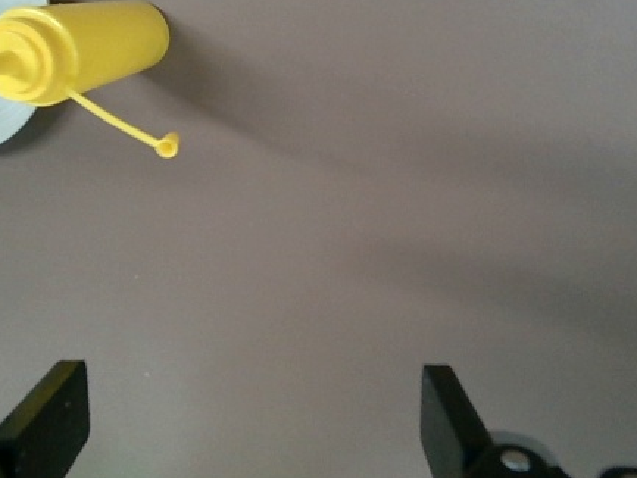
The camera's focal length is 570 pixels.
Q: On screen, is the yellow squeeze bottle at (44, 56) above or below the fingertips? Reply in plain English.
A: In the photo, the yellow squeeze bottle at (44, 56) is above the fingertips.
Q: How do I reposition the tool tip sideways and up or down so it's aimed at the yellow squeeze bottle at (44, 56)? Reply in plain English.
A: 4.1 inches to the left and 3.9 inches up, then it's aligned.
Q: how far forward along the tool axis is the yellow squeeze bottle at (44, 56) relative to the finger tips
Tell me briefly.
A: 4.2 inches along the approach axis.
